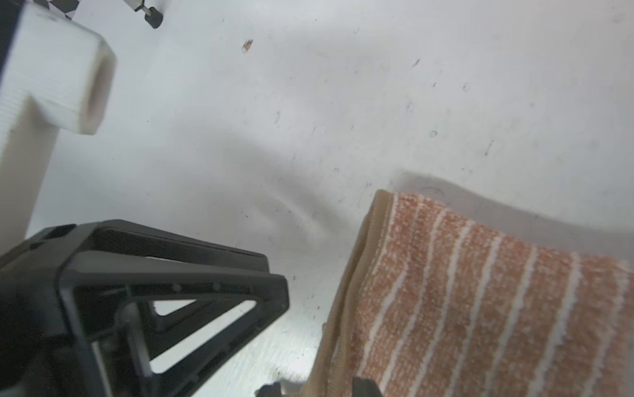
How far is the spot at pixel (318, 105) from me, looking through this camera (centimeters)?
21.1 centimeters from the camera.
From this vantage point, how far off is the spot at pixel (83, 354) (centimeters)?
It's roughly 8.5 centimeters from the lens.
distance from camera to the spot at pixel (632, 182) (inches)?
I'd estimate 6.0 inches.
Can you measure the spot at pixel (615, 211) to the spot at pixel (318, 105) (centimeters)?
About 15.2 centimeters, straight-line.
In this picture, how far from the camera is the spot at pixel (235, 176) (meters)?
The depth is 0.219 meters.
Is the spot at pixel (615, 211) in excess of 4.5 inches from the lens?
Yes.
